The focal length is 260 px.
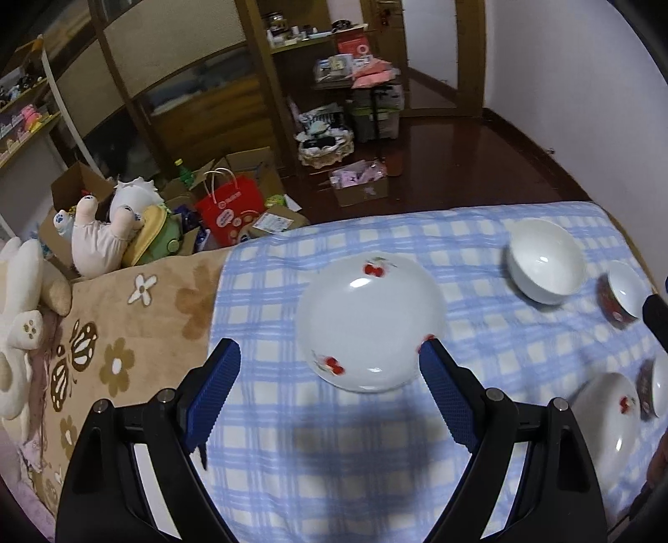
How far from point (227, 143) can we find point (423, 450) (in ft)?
4.613

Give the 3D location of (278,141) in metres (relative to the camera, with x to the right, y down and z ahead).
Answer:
(-0.260, -0.646, 1.141)

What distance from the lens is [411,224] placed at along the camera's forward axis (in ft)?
1.287

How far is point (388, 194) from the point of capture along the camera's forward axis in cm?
111.0

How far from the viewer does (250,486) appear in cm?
21.1

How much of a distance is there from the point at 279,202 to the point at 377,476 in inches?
37.09

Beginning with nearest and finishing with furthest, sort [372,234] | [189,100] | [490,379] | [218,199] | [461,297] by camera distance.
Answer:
[490,379] → [461,297] → [372,234] → [218,199] → [189,100]

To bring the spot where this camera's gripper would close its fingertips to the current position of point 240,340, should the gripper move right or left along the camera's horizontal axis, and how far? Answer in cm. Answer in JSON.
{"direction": "left", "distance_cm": 12.1}

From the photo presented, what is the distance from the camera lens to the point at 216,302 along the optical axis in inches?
14.42

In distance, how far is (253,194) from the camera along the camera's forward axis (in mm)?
894

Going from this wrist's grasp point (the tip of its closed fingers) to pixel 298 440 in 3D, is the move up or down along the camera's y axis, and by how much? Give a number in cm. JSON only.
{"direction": "down", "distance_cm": 15.2}

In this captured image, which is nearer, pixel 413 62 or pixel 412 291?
pixel 412 291

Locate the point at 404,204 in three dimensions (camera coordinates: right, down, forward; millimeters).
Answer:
(318, -290, 1057)

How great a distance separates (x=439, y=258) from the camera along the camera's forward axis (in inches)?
13.77

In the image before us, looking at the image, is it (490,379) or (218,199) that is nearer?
(490,379)

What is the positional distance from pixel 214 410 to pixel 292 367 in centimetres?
23.3

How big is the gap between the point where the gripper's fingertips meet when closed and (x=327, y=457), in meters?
0.194

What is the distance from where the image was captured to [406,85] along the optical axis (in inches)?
55.67

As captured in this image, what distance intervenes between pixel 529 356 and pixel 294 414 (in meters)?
0.294

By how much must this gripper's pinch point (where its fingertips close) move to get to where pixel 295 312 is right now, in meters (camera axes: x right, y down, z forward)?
(-0.048, 0.020, 0.213)

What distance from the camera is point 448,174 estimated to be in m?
1.166

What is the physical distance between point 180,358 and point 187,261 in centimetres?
19.4

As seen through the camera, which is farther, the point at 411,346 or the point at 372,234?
the point at 372,234

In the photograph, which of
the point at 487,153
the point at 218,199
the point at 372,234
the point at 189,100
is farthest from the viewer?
the point at 487,153

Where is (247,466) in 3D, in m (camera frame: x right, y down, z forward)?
(-0.097, 0.228, 0.227)

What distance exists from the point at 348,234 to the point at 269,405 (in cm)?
27.3

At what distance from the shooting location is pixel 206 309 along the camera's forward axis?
0.370 meters
